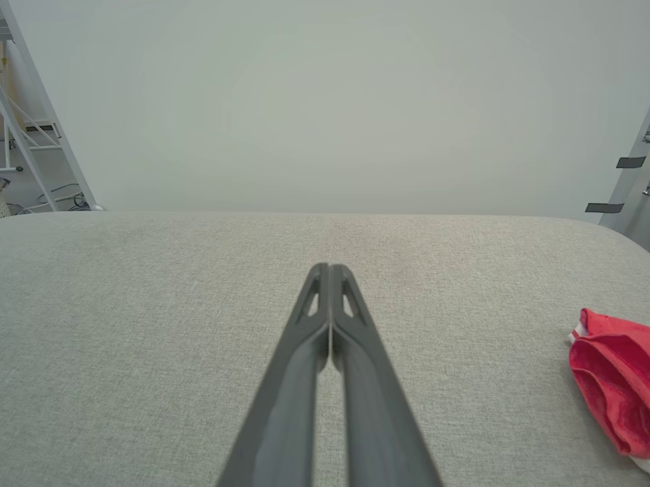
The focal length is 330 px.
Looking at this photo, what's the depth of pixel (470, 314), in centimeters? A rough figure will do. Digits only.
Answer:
31
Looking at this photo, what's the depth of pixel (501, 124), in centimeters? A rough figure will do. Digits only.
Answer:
59
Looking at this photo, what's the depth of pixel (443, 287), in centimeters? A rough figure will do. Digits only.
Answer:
34
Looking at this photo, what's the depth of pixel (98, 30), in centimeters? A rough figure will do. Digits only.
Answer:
61
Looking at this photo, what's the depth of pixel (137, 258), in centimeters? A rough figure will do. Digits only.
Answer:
41
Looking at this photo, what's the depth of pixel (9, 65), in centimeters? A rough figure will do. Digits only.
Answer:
210
